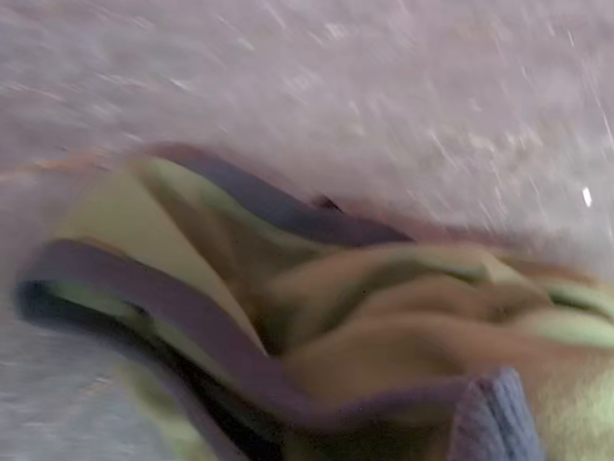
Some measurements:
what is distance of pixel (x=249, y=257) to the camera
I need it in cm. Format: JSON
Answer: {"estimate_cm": 30.0}
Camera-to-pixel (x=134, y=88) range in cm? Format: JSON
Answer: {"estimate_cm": 34.4}
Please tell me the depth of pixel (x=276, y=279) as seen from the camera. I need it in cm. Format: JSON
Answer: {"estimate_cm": 29.0}
